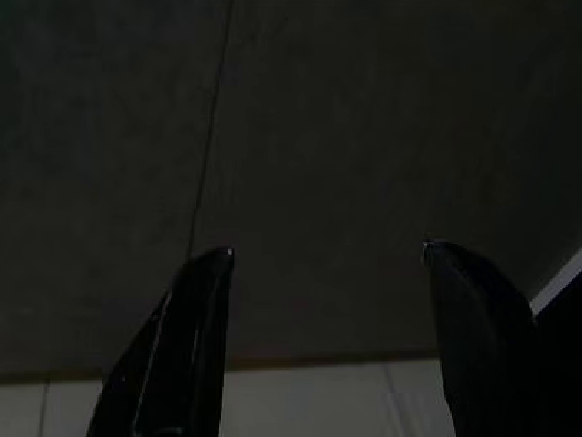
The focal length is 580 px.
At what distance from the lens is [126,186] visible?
1.855 feet

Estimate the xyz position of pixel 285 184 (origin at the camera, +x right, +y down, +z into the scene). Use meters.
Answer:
(-0.006, -0.037, 0.603)

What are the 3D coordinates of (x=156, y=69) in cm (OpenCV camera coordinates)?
(-10.9, -12.1, 46.4)

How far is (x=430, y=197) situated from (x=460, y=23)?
230 millimetres

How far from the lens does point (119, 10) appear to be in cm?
41.8

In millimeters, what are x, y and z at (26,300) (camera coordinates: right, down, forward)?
(-310, 95, 686)

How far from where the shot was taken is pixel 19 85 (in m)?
0.45

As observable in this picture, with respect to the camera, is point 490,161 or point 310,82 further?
point 490,161

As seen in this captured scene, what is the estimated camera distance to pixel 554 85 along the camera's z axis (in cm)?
55.9

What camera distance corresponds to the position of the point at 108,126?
50.2cm

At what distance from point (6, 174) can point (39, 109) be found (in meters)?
0.09

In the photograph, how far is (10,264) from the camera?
62.5 cm

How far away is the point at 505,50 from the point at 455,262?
47.6cm

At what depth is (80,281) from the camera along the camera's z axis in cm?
67.2

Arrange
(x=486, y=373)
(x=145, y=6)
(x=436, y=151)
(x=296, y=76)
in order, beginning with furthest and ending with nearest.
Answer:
(x=436, y=151) > (x=296, y=76) > (x=145, y=6) > (x=486, y=373)

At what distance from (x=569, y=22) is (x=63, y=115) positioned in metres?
0.45

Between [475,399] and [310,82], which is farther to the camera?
[310,82]

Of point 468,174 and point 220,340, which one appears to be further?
point 468,174

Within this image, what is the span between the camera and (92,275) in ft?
2.19

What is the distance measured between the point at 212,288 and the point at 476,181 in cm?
60.9

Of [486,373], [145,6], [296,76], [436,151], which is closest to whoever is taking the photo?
[486,373]

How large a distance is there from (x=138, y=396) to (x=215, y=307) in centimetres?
1.9

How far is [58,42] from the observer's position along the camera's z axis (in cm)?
42.9
